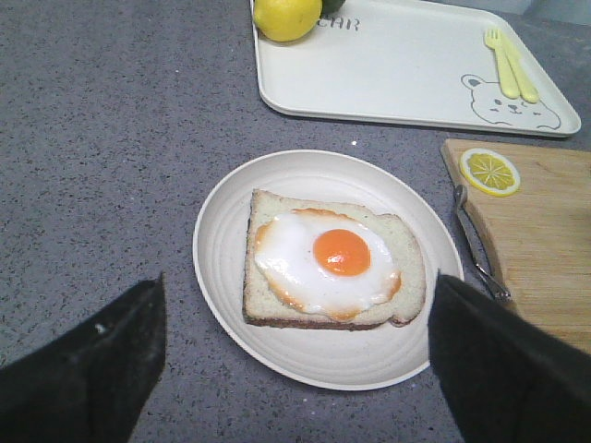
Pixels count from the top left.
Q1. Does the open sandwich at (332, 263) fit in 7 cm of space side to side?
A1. no

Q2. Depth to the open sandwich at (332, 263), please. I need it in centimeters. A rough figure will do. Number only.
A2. 32

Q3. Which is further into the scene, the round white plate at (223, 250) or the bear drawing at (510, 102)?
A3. bear drawing

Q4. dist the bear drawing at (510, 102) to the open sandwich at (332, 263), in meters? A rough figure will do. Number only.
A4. 0.36

